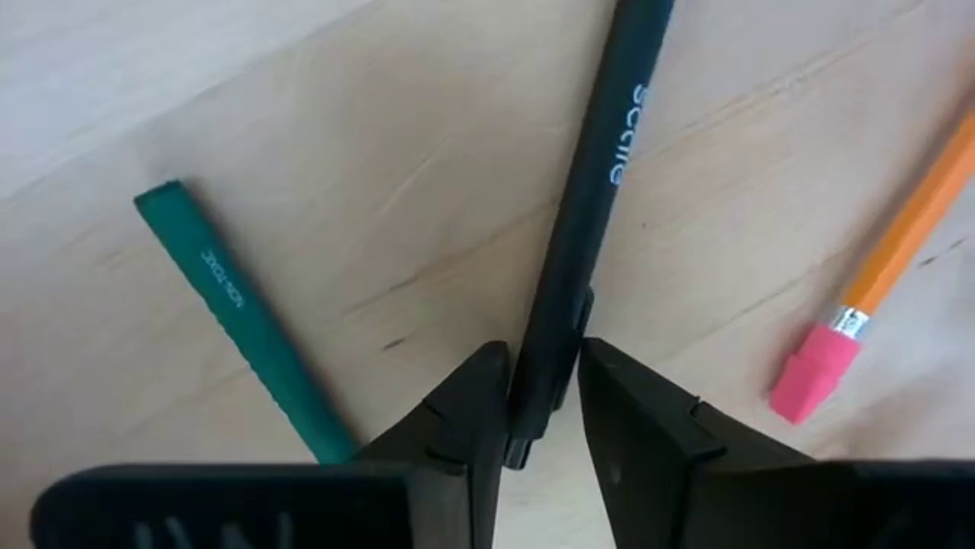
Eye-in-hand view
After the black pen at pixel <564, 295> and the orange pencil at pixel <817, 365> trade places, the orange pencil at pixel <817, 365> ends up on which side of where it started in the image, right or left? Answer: left
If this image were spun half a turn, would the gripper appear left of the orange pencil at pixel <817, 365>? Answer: no
